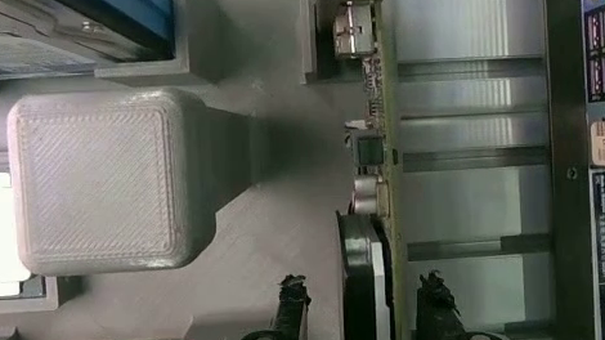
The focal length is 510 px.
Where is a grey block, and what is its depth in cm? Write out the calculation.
Pixel: (110, 180)
Endpoints: (131, 90), (143, 271)
Size in pixels = √((143 - 131)² + (271 - 90)²) = 181 px
Real size ≈ 2.8 cm
Distance = focal length · real size / size in pixels = 510 · 2.8 / 181 = 7.9 cm
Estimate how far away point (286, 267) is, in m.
0.219
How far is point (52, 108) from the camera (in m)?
0.075
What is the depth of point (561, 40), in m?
0.206
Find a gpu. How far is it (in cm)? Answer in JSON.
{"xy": [375, 153], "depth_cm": 14.2}
